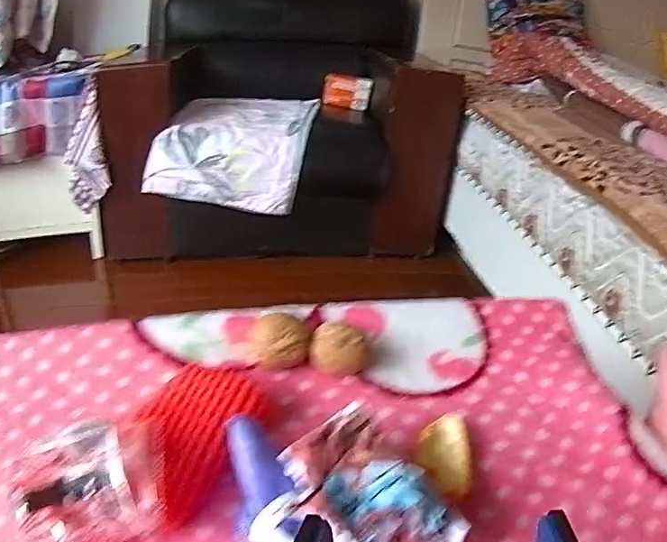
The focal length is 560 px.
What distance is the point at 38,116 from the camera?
1.253 m

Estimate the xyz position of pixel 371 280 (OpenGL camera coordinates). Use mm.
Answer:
(100, -24, -1464)

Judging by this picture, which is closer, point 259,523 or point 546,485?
point 259,523

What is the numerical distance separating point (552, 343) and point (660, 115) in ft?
3.038

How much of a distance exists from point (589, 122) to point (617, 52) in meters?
0.916

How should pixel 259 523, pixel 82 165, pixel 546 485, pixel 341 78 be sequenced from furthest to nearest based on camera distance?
pixel 341 78, pixel 82 165, pixel 546 485, pixel 259 523

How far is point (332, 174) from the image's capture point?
4.549ft

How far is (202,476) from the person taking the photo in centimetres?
24.7

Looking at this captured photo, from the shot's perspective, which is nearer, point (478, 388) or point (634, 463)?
point (634, 463)

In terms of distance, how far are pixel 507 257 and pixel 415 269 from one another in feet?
1.263

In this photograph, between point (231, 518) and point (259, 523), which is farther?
point (231, 518)

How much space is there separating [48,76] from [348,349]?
131.3cm

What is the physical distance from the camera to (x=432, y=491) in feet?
0.709

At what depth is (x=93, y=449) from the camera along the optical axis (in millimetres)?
226

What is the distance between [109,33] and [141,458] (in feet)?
6.258

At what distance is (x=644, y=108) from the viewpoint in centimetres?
107.5

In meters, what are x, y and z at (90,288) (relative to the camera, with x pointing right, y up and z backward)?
(-0.650, -0.018, -1.389)

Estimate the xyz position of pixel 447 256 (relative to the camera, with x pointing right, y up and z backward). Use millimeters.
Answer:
(328, 45, -1598)

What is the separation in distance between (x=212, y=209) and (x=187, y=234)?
9.9 cm

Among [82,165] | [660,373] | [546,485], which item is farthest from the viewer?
[82,165]

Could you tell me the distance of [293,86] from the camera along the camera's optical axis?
5.471 ft

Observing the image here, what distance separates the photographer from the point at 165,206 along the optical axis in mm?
1400

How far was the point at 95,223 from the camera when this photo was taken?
1438 mm
